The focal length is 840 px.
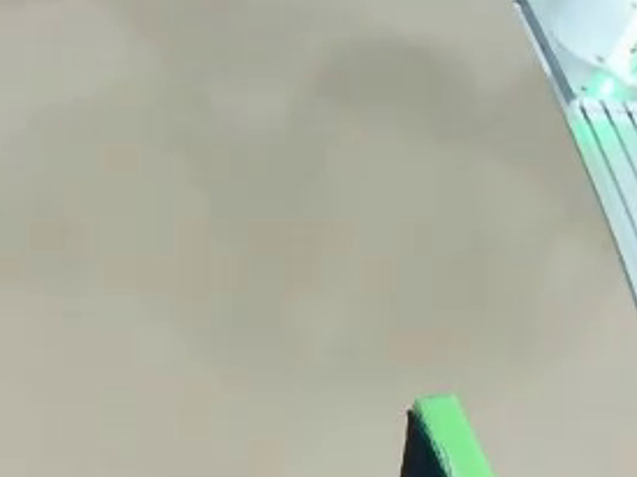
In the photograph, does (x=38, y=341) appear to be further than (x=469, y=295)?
No

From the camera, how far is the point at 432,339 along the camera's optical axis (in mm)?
478

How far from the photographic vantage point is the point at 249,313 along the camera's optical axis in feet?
1.538

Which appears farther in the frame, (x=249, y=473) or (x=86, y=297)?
(x=86, y=297)

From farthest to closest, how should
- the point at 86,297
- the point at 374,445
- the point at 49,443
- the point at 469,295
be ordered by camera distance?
the point at 469,295 > the point at 86,297 > the point at 374,445 > the point at 49,443

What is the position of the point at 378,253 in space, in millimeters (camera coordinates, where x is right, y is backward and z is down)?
(37, -513, 9)

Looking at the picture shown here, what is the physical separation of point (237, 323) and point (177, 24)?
0.918 feet

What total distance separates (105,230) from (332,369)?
0.522 feet

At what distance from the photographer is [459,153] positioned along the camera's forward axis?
583 mm

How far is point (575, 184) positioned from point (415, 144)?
0.119m

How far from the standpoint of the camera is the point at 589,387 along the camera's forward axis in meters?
0.472

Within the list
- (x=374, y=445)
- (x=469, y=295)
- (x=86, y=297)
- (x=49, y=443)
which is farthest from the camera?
(x=469, y=295)

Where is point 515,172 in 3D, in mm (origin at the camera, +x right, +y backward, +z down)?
(139, -578, -45)

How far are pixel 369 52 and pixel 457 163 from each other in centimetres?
12.8

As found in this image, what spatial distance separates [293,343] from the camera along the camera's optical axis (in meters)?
0.460

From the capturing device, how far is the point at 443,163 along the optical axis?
0.574 m

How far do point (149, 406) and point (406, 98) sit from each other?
308 mm

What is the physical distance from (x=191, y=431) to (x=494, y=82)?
1.227 ft

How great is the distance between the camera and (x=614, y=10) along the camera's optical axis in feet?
2.820

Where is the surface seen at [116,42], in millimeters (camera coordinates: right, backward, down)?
(-150, -610, -148)

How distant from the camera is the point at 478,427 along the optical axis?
44.5 cm

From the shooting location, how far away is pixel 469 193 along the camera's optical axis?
0.558 meters
